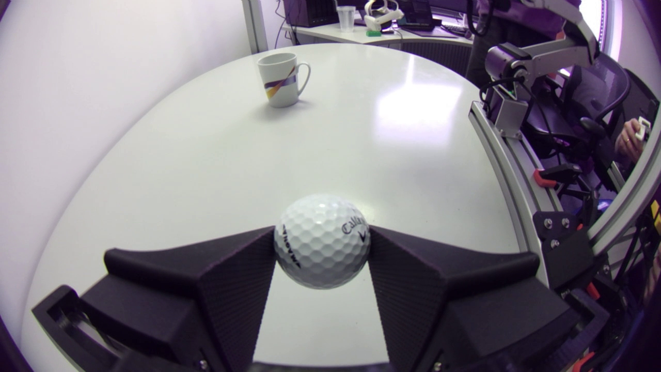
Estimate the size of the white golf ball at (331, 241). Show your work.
Real size ≈ 4.9 cm
Endpoints: (274, 241), (369, 241)
Size in the image = 369 − 274 = 95 px
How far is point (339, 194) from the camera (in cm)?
29.5
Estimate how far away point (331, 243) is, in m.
0.109
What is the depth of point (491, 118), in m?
0.326
